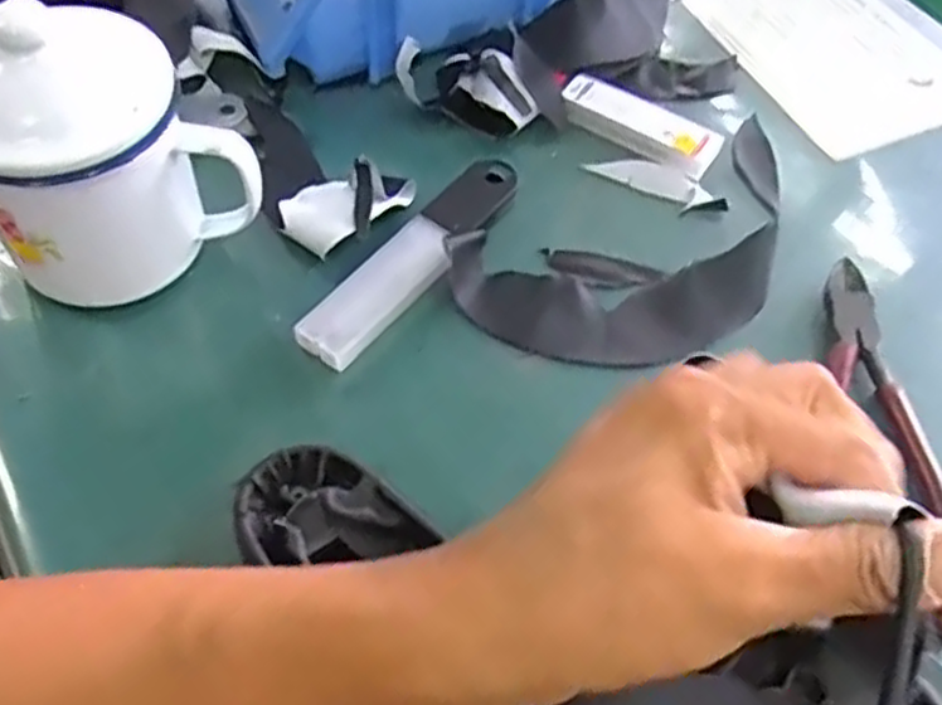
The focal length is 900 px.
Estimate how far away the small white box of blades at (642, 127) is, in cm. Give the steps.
Endpoints: (562, 90), (714, 160)
True span: about 8.1 cm
Span in pixels = sqrt((714 - 562)^2 + (160 - 90)^2) = 167 px
Distance from the camera = focal length * true span / span in pixels = 900 * 8.1 / 167 = 43.7 cm
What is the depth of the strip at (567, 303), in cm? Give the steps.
Endpoints: (454, 301), (778, 169)
True span: about 15.3 cm
Span in pixels = sqrt((778 - 454)^2 + (301 - 169)^2) = 350 px
Distance from the camera = focal length * true span / span in pixels = 900 * 15.3 / 350 = 39.3 cm
